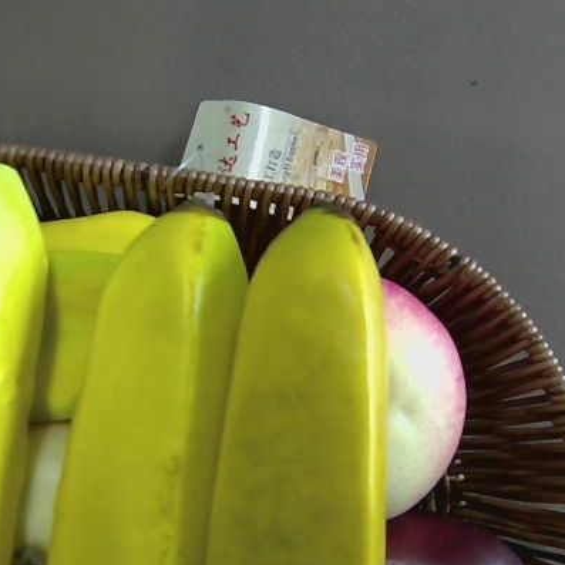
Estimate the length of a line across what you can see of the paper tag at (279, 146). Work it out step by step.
Real span: about 7.2 cm
Endpoints: (191, 130), (372, 163)
Span in the image = sqrt((372 - 191)^2 + (163 - 130)^2) = 184 px
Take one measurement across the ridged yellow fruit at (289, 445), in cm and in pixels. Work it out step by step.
Real span: about 3.6 cm
Endpoints: (222, 444), (382, 448)
Span in the image = sqrt((382 - 222)^2 + (448 - 444)^2) = 160 px
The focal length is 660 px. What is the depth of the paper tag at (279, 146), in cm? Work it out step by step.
Depth = focal length * real span / span in the image = 660 * 7.2 / 184 = 25.8 cm
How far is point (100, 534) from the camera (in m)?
0.14
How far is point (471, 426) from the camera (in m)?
0.24
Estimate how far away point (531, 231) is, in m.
0.26
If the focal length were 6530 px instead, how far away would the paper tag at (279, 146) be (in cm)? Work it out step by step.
Depth = focal length * real span / span in the image = 6530 * 7.2 / 184 = 255.5 cm
